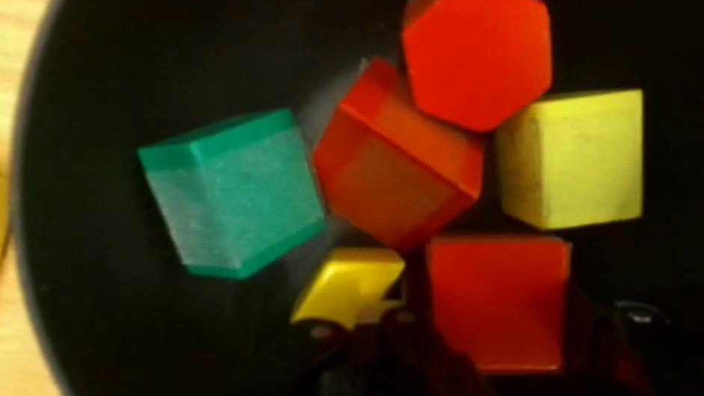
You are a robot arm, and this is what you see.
Q: I'm about to grab the tilted red block at (395, 157). How wide is it, in inches?
A: My estimate is 1.6 inches.
Q: What's the straight distance from the green block at (245, 199) over to the yellow block at (586, 161), in inches?
A: I get 3.3 inches.
